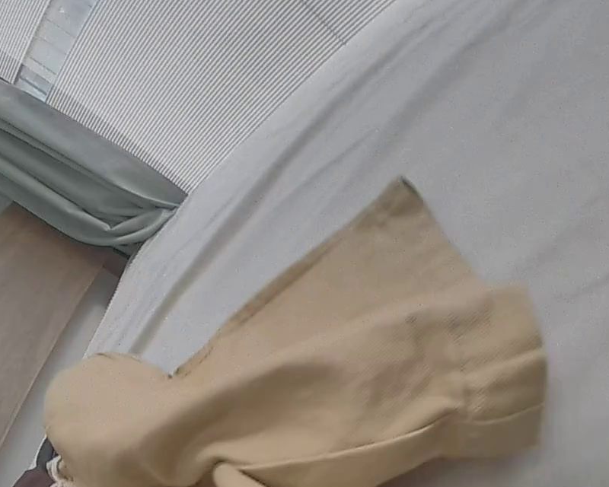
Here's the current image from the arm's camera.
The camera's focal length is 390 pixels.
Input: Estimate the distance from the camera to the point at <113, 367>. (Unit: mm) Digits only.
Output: 336
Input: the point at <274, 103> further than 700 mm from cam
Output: yep
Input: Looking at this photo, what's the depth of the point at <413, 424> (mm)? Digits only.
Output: 110
